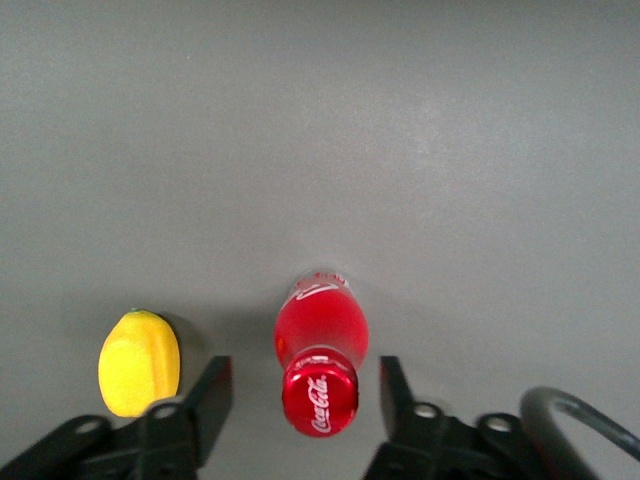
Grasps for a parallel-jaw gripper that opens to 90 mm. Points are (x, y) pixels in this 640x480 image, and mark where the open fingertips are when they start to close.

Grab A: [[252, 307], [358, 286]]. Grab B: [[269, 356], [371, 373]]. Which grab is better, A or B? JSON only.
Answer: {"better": "B", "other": "slips"}

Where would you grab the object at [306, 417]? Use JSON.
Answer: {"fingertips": [[259, 367], [380, 364]]}

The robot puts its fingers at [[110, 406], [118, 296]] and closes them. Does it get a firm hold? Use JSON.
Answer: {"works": false, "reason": "slips"}

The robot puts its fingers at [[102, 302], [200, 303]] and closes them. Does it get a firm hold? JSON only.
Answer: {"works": false, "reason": "slips"}

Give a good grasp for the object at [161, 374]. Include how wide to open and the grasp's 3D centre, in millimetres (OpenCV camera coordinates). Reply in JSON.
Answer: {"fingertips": [[147, 296], [158, 409]], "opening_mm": 88, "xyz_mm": [-131, 87, 292]}

